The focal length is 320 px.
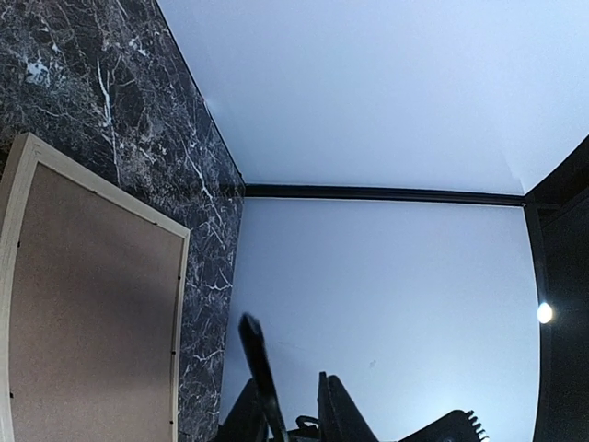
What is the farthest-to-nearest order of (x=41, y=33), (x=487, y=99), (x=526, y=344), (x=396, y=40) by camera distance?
(x=526, y=344), (x=487, y=99), (x=396, y=40), (x=41, y=33)

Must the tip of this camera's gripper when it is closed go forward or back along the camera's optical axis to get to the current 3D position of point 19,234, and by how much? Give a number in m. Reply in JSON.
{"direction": "forward", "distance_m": 0.095}

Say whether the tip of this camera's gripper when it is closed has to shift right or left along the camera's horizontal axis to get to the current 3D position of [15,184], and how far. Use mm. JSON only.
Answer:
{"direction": "left", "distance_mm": 213}

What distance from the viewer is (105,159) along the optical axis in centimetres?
32.5

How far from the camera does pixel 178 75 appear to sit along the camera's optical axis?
1.565 feet

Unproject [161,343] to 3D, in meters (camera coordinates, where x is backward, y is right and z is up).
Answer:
(-0.421, -0.186, -0.179)

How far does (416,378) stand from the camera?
746 mm

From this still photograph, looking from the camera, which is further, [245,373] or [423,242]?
[423,242]

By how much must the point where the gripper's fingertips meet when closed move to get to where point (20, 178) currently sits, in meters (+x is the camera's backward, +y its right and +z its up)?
(-0.094, -0.212, 0.089)

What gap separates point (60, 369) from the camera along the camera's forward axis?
0.22 meters

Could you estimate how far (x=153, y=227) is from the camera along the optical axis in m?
0.41

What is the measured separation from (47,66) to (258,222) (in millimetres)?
789

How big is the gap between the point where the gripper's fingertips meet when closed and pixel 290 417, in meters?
0.81

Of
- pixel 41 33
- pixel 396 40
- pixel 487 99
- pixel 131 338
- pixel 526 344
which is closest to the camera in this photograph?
pixel 41 33

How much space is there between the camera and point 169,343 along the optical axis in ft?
1.47

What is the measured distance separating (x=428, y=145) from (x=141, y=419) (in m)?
0.81

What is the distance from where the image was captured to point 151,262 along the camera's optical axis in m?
0.40

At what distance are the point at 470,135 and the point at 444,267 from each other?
0.40m

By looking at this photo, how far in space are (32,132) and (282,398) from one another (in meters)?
0.82

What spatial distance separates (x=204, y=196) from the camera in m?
0.63

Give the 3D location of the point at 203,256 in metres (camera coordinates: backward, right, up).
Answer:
(-0.634, -0.170, -0.070)

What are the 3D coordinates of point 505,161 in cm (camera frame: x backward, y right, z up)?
(-71.5, 60.4, 16.7)

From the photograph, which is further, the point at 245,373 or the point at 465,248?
the point at 465,248

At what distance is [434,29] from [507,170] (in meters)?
0.54

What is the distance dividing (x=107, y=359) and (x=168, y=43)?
46.4 cm

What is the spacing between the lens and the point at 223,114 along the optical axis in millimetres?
670

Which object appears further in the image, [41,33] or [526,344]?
[526,344]
